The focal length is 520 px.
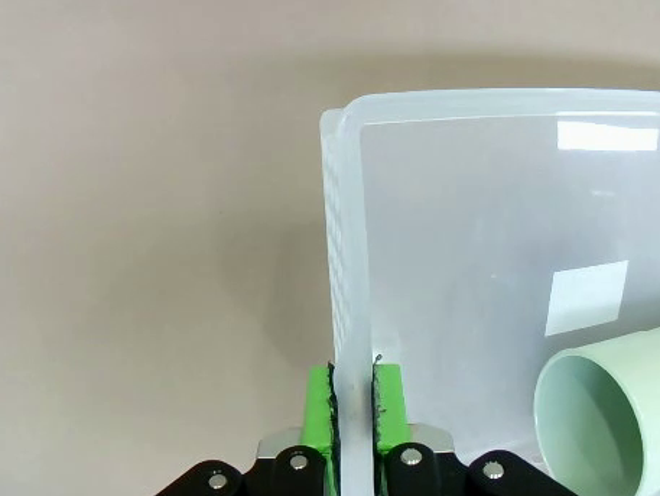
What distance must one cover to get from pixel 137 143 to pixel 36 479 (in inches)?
10.73

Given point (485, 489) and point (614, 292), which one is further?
point (614, 292)

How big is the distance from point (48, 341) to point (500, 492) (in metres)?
0.282

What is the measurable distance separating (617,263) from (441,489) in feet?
0.643

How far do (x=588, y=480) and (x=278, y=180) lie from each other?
8.33 inches

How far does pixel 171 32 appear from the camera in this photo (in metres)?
0.226

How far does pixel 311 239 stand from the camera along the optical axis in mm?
262

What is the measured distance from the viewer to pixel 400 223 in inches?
8.57

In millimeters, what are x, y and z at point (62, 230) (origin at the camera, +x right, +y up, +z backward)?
(-146, 10, -260)

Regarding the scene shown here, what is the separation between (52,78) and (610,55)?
0.931 ft

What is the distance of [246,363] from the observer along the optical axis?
288 millimetres

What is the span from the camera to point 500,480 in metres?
0.095

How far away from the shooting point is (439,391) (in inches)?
9.82

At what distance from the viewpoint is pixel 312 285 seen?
0.271 m

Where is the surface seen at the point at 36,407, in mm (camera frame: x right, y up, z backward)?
(-197, -105, -302)

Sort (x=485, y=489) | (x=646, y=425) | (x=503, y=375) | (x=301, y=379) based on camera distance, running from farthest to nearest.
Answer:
(x=301, y=379) → (x=503, y=375) → (x=646, y=425) → (x=485, y=489)

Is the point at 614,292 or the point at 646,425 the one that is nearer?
the point at 646,425

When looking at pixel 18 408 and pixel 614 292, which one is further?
pixel 18 408

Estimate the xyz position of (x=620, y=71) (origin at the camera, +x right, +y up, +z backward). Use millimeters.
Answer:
(149, 92, -231)

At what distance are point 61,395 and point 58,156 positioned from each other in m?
0.155

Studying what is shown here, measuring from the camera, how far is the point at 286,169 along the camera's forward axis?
0.250 metres

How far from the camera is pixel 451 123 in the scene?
206 millimetres

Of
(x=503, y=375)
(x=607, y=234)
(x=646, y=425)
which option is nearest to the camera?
(x=646, y=425)
